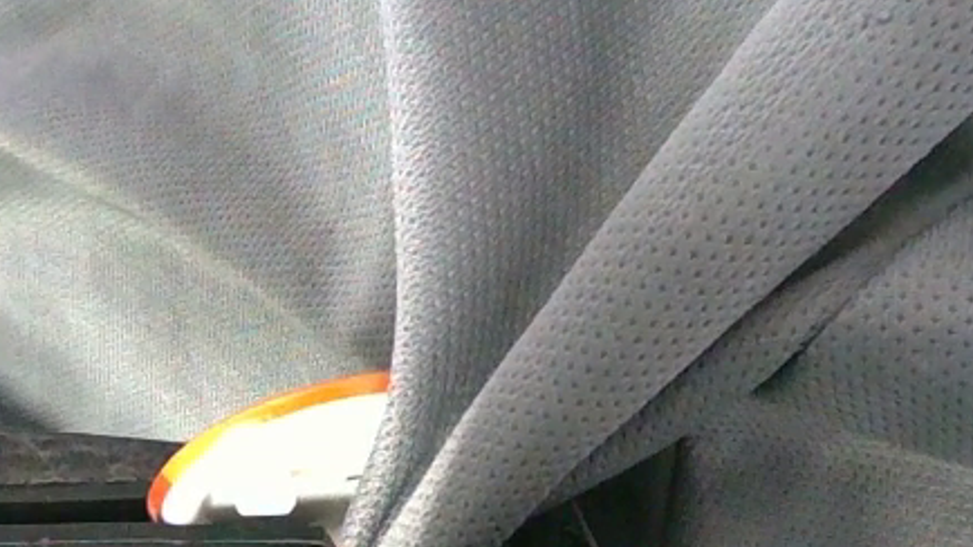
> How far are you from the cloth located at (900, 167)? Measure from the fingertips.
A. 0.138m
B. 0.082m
B
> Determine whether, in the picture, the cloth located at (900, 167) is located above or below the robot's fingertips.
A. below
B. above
B
